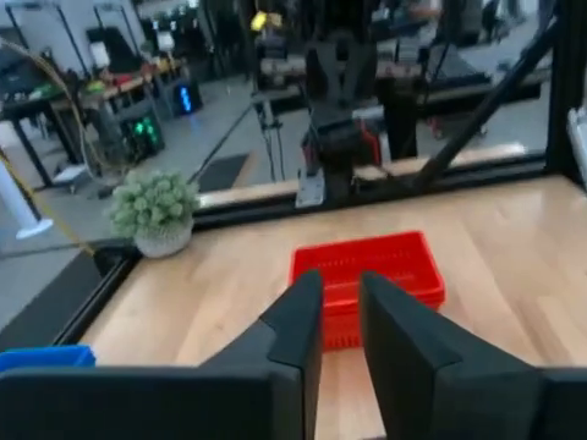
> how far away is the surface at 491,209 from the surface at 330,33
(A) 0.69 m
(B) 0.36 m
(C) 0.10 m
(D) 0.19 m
B
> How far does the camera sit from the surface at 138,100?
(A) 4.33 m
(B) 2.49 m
A
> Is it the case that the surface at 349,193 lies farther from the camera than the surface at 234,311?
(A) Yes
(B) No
A
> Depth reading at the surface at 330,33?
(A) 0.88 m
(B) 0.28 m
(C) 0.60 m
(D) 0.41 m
D
